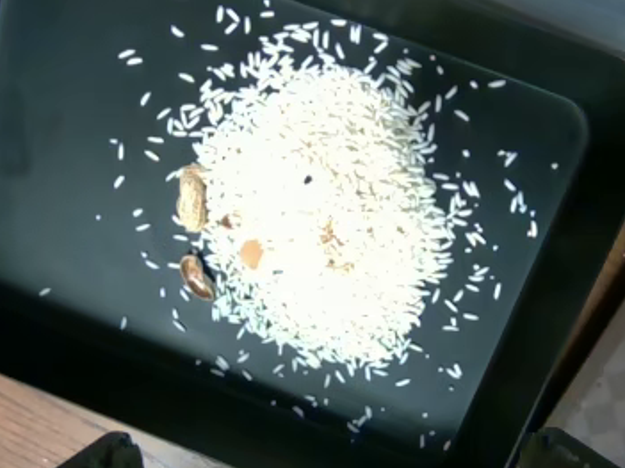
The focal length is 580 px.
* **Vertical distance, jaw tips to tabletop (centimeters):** 15.7
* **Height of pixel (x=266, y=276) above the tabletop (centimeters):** 0.0
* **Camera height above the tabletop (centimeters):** 24.3
